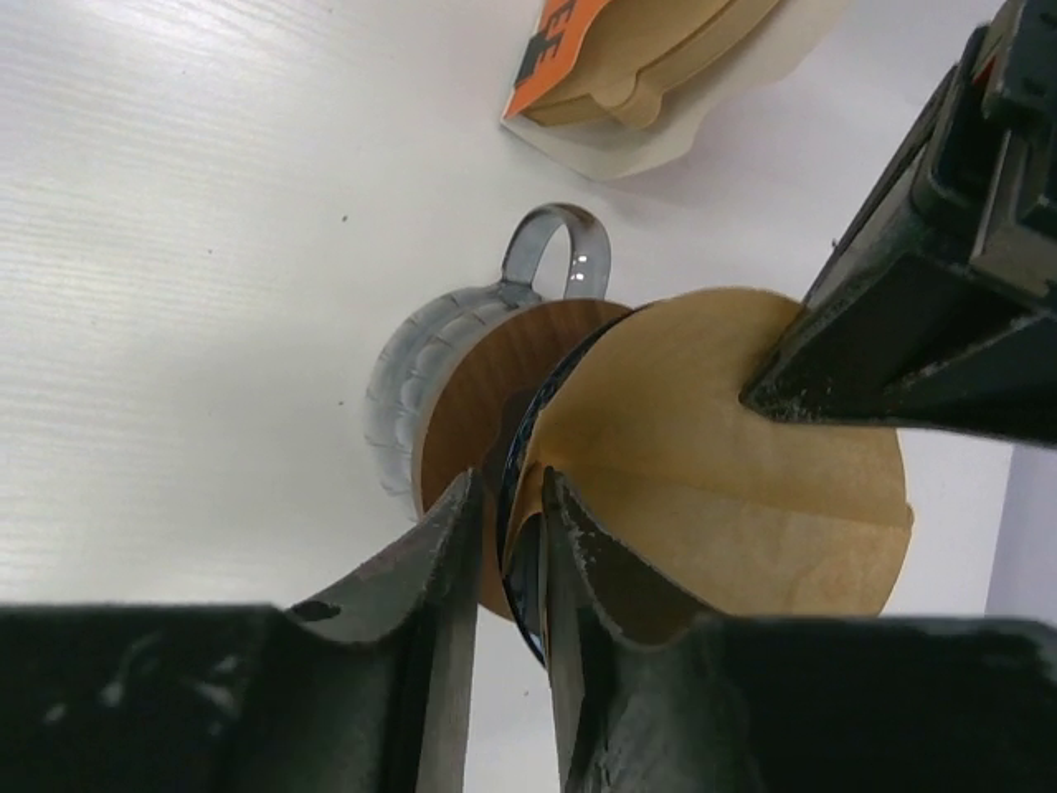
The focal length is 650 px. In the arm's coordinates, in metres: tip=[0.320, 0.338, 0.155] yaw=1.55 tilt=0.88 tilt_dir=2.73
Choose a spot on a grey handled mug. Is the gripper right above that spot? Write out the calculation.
Grey handled mug: pixel (405, 389)
Where the gripper would land: (446, 458)
Offset right in the image ≈ 0.011 m, ignoring height (the point only appears left of the landing spot because of the viewpoint)
Offset up in the image ≈ 0.015 m
Image right, in the arm's axes = (cos(yaw), sin(yaw)) = (cos(1.55), sin(1.55)) = (0.021, 1.000)
Image up, in the arm's axes = (-sin(yaw), cos(yaw)) = (-1.000, 0.021)
Move = offset right × image right + offset up × image up = 0.011 × (0.021, 1.000) + 0.015 × (-1.000, 0.021) = (-0.015, 0.011) m
Target = tip + move = (0.320, 0.338) + (-0.015, 0.011) = (0.305, 0.349) m
Distance to move = √((-0.015)² + 0.011²) = 0.019 m
Lined up (within 0.02 m)? 0.019 < 0.02, so yes
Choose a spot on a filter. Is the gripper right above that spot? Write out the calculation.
Filter: pixel (729, 461)
Where the gripper would land: (446, 458)
Offset right in the image ≈ 0.060 m
Offset up in the image ≈ 0.003 m
Image right, in the arm's axes = (cos(yaw), sin(yaw)) = (cos(1.55), sin(1.55)) = (0.021, 1.000)
Image up, in the arm's axes = (-sin(yaw), cos(yaw)) = (-1.000, 0.021)
Move = offset right × image right + offset up × image up = 0.060 × (0.021, 1.000) + 0.003 × (-1.000, 0.021) = (-0.002, 0.060) m
Target = tip + move = (0.320, 0.338) + (-0.002, 0.060) = (0.318, 0.398) m
Distance to move = √((-0.002)² + 0.060²) = 0.060 m
Lined up (within 0.02 m)? 0.060 ≥ 0.02, so no
